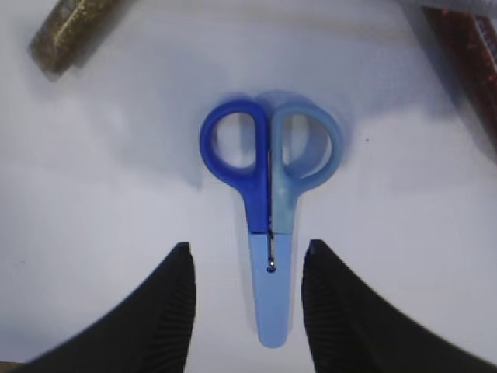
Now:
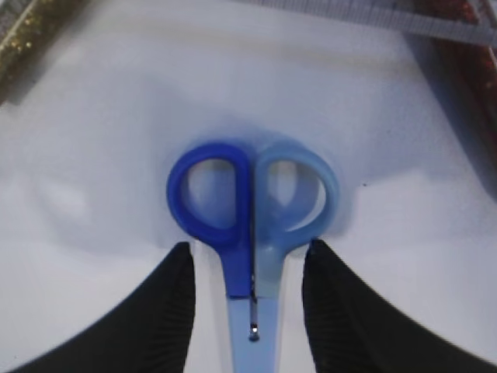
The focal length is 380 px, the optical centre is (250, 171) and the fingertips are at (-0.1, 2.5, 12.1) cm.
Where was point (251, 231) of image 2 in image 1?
[268, 176]
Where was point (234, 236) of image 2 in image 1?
[255, 179]
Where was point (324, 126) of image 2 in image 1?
[331, 85]
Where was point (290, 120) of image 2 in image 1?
[302, 79]
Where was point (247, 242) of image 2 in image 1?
[265, 186]
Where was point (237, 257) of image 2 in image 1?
[257, 197]
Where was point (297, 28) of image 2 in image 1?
out of view
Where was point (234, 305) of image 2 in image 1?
[255, 239]
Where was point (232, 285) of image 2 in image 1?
[253, 222]
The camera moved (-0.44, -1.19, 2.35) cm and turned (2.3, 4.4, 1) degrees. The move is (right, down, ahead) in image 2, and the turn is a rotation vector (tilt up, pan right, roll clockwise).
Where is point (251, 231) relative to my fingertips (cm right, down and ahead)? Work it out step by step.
In image 1: (268, 176)
Lens distortion: small
With the camera's turn undone = (268, 176) rotated by (-2.3, -4.4, -1) degrees = (239, 191)
Disparity in y = 191 - 231 = -40 px
Pixels from centre = 191 - 171 = 20 px
Depth = (focal length · move down - pixels from centre · move ahead) / disparity = (380 · (-1.19) - 20 · 2.35) / (-40) = (-452.2 - 47) / (-40) = -499.2 / (-40) = 12.5 cm
Right of the camera = (x - centre x) · depth / focal length = (251 - 250) · 12.5 / 380 = 0.0 cm
Down from the camera = (y - centre y) · depth / focal length = (231 - 171) · 12.5 / 380 = 2.0 cm
From the fingertips = (right, down, depth) - fingertips = (0.0, 2.0, 12.5) - (-0.1, 2.5, 12.1) = (0.1, -0.5, 0.4) cm
Between the fingers? maybe
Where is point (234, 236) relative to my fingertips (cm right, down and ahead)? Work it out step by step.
In image 1: (255, 179)
Lens distortion: small
With the camera's turn undone = (255, 179) rotated by (-2.3, -4.4, -1) degrees = (226, 194)
Disparity in y = 194 - 236 = -42 px
Pixels from centre = 194 - 171 = 23 px
Depth = (focal length · move down - pixels from centre · move ahead) / disparity = (380 · (-1.19) - 23 · 2.35) / (-42) = (-452.2 - 54.05) / (-42) = -506.25 / (-42) = 12.1 cm
Right of the camera = (x - centre x) · depth / focal length = (234 - 250) · 12.1 / 380 = -0.5 cm
Down from the camera = (y - centre y) · depth / focal length = (236 - 171) · 12.1 / 380 = 2.1 cm
From the fingertips = (right, down, depth) - fingertips = (-0.5, 2.1, 12.1) - (-0.1, 2.5, 12.1) = (-0.4, -0.4, 0.0) cm
Between the fingers? yes
